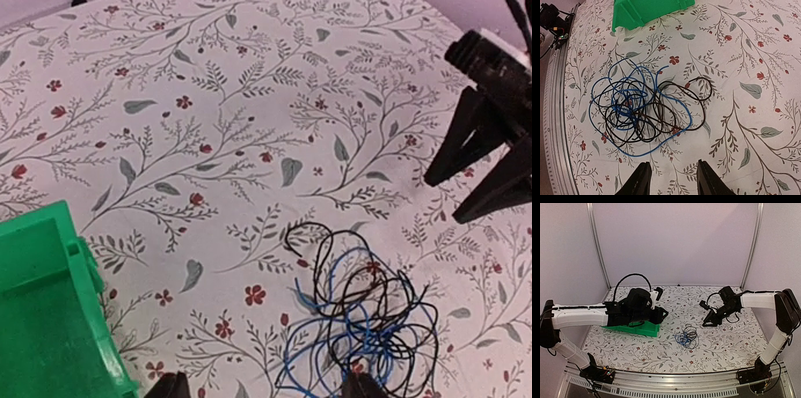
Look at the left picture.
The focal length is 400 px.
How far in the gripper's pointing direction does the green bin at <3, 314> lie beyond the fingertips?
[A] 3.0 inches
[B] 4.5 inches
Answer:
B
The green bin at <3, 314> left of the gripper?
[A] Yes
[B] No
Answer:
A
